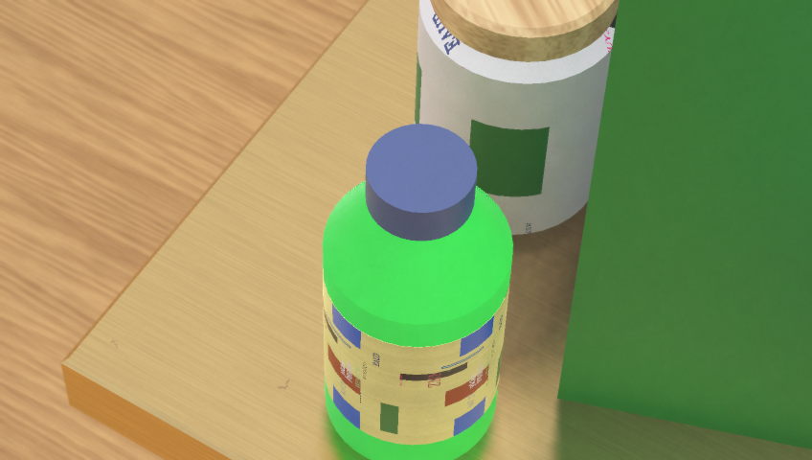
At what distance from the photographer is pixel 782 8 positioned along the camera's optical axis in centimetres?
50.3

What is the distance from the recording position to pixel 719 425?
65.7cm

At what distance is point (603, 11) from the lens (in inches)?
24.56

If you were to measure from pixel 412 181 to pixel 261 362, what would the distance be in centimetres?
12.6

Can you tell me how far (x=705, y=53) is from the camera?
1.711 feet

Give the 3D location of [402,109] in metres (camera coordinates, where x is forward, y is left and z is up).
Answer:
(0.731, 0.001, 0.041)

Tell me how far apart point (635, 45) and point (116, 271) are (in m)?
1.30

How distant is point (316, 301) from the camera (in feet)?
2.24

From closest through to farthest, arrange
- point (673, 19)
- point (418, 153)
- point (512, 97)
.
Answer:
point (673, 19), point (418, 153), point (512, 97)

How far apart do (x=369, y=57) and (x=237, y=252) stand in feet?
0.31

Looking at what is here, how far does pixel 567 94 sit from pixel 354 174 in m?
0.10

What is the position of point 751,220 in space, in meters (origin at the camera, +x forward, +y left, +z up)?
(0.571, -0.093, 0.002)

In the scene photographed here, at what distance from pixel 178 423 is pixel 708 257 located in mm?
177

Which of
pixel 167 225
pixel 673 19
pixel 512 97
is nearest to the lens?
pixel 673 19

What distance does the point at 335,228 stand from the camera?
1.948ft

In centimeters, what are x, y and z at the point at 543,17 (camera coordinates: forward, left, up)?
(61.9, -4.0, 6.2)

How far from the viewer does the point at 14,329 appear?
1756 mm

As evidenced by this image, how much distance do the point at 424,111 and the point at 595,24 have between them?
0.238ft

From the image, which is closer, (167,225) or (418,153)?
(418,153)

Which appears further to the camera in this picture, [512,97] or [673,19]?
[512,97]

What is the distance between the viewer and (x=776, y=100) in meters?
0.53

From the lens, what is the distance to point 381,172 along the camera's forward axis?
568 mm
